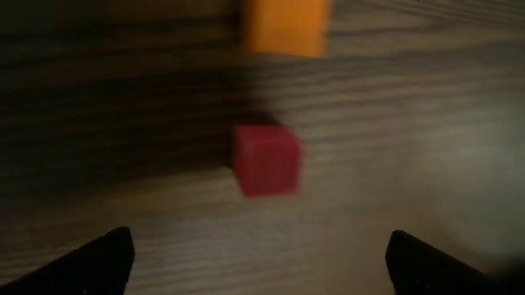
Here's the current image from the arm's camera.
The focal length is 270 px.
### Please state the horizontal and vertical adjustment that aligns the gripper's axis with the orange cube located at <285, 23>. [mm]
right 8, then up 73

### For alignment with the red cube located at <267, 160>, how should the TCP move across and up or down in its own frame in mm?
right 2, then up 23

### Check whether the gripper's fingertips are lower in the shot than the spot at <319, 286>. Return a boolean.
false

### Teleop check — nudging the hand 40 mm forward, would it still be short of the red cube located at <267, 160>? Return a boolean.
false

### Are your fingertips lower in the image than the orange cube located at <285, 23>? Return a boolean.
true

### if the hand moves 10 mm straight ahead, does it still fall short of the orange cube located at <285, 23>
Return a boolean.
true

